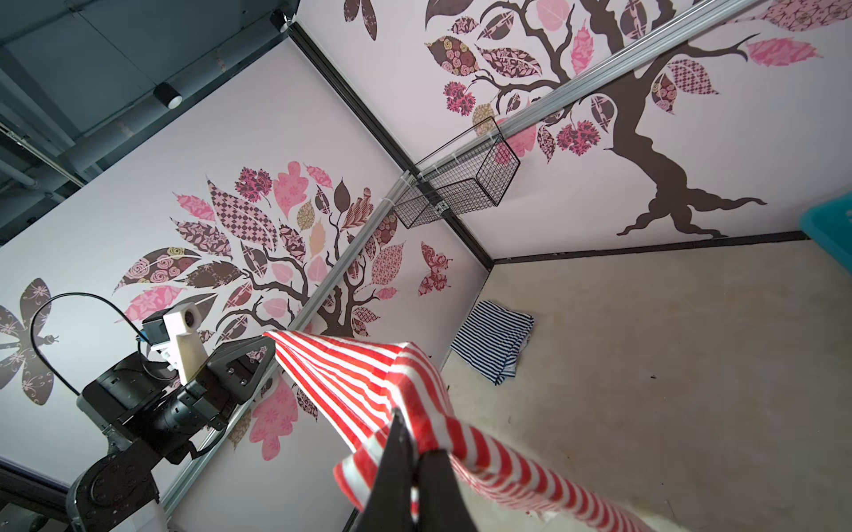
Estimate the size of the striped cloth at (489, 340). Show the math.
Real span ≈ 18.6 cm
Opposite edges: (478, 371), (502, 307)
Apparent span = √((502 - 478)² + (371 - 307)²) = 68 px
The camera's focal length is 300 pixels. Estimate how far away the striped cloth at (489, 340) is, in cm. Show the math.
Depth = focal length × real span / apparent span = 300 × 18.6 / 68 = 82.1 cm
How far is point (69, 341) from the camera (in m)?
0.559
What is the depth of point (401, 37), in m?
0.689
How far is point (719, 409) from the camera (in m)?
0.454
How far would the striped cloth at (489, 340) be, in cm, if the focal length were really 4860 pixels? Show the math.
Depth = focal length × real span / apparent span = 4860 × 18.6 / 68 = 1329.4 cm
